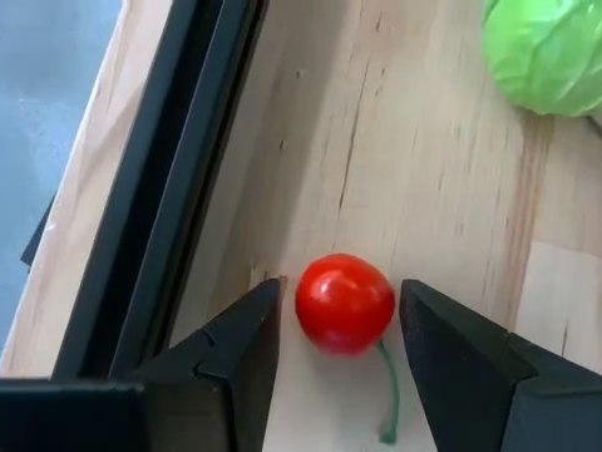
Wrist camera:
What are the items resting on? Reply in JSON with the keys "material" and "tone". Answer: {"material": "wood", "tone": "light"}
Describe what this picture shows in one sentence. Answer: A dark two-fingered gripper is positioned around a shiny red fruit with a green stem, with a leafy green item that looks like a cabbage near the top right corner.
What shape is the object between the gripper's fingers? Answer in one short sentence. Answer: It is round, like a small ball.
Distance, the point located at (158,188) to point (470,430)? Tell me briefly. Answer: I'd say 8.5cm.
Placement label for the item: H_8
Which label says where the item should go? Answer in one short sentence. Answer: The item should go to H_8.
